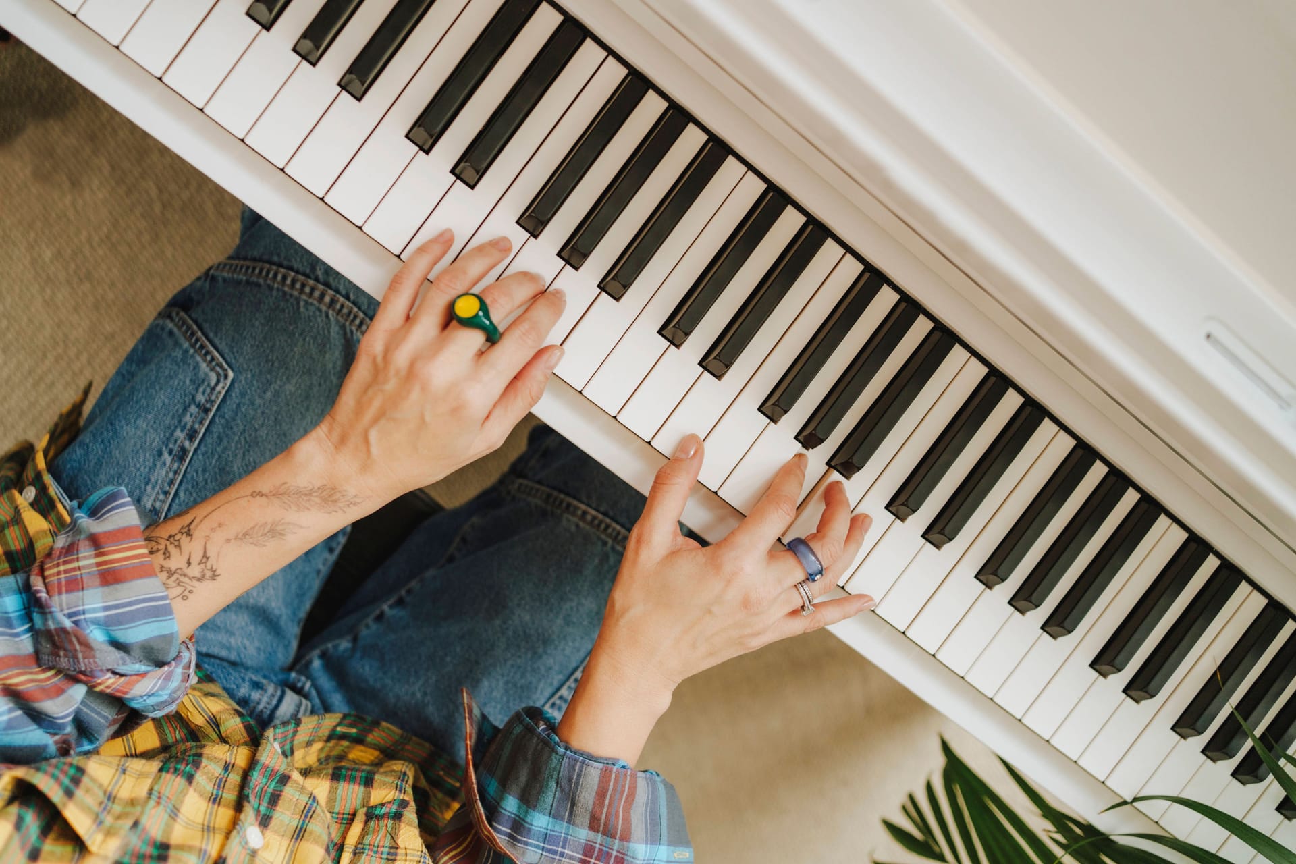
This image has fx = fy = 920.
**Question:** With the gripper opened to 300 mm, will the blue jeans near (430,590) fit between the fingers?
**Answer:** No

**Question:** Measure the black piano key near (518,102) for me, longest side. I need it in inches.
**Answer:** Approximately 3.8 in

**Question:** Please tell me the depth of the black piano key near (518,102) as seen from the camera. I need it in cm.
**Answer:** Approximately 45.3 cm

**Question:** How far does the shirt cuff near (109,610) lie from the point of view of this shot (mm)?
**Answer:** Approximately 446 mm

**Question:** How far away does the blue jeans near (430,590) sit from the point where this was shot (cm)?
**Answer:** Approximately 64.8 cm

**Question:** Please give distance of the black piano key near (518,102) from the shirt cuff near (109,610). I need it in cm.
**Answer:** Approximately 31.9 cm

